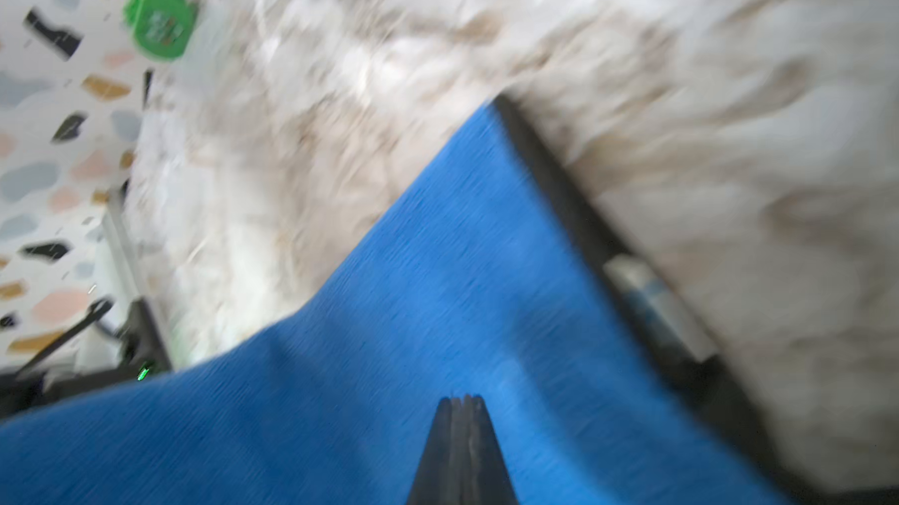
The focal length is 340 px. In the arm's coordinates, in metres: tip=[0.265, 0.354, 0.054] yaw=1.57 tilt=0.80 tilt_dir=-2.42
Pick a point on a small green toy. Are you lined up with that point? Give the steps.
Small green toy: at (158, 12)
Where the gripper would land if lowered vertically: (505, 386)
Gap right in the image ≈ -0.334 m
Gap up in the image ≈ 0.247 m
Image right, in the arm's axes = (cos(yaw), sin(yaw)) = (cos(1.57), sin(1.57)) = (0.001, 1.000)
Image up, in the arm's axes = (-sin(yaw), cos(yaw)) = (-1.000, 0.001)
Move = gap right · image right + gap up · image up = -0.334 · (0.001, 1.000) + 0.247 · (-1.000, 0.001) = (-0.247, -0.334) m
New position = tip + move = (0.265, 0.354) + (-0.247, -0.334) = (0.018, 0.020) m
Distance to move = √((-0.247)² + (-0.334)²) = 0.415 m
Lined up (within 0.02 m)? 0.415 ≥ 0.02, so no
